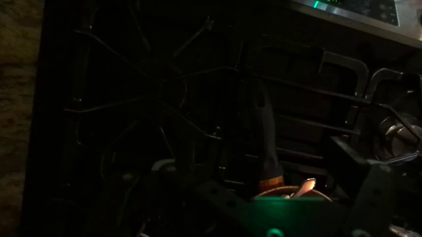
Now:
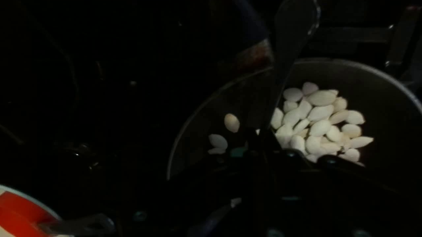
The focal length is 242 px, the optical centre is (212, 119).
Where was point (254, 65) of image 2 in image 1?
[276, 185]
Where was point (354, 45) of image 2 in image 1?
[312, 174]
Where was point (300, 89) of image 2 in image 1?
[289, 195]
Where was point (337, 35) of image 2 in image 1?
[305, 168]
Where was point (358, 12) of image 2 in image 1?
[314, 160]
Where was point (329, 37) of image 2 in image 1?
[301, 169]
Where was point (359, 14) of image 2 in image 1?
[314, 161]
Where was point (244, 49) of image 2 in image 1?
[273, 178]
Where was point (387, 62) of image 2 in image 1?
[326, 184]
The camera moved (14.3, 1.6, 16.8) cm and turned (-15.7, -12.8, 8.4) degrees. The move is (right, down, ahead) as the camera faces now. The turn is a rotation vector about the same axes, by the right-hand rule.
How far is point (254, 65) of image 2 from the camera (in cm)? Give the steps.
Same point in image 1: (276, 185)
Lens distortion: small
Without the rotation = (276, 185) rotated by (15.7, 12.8, -8.4) degrees = (340, 105)
Disparity in x = 340 - 254 = 86 px
Pixels from centre = 340 - 212 = 128 px
Depth = (focal length * move right - pixels from centre * move ahead) / disparity = (242 * 14.3 - 128 * 16.8) / 86 = (3460.6 - 2150.4) / 86 = 1310.2 / 86 = 15.2 cm
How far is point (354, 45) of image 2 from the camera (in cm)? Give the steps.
Same point in image 1: (312, 174)
Lens distortion: small
Without the rotation = (312, 174) rotated by (15.7, 12.8, -8.4) degrees = (384, 88)
Disparity in y = 88 - 45 = 43 px
Pixels from centre = 88 - 119 = -31 px
Depth = (focal length * move down - pixels from centre * move ahead) / disparity = (242 * 1.6 - (-31) * 16.8) / 43 = (387.2 - (-520.8)) / 43 = 908 / 43 = 21.1 cm
